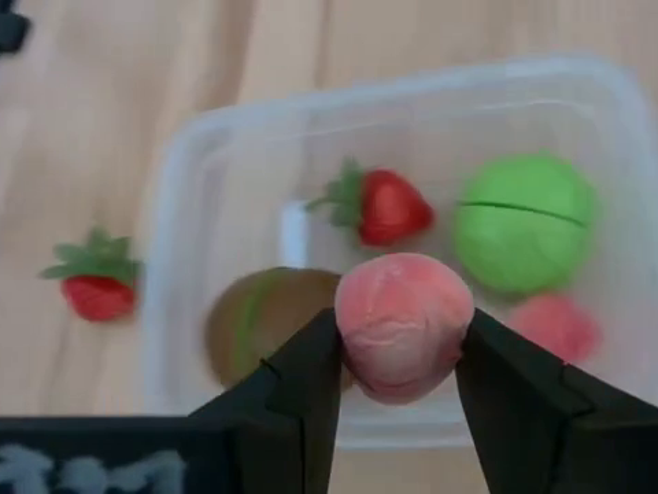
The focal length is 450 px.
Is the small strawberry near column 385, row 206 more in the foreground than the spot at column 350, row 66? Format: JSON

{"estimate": true}

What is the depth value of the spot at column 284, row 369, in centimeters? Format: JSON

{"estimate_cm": 7.2}

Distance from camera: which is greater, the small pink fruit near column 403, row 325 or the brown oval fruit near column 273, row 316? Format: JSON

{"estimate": "brown oval fruit"}

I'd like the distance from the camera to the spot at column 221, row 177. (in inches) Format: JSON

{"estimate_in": 9.2}

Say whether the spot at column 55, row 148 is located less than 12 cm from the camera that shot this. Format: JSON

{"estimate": false}

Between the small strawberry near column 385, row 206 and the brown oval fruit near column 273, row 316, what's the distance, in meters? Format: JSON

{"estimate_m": 0.060}

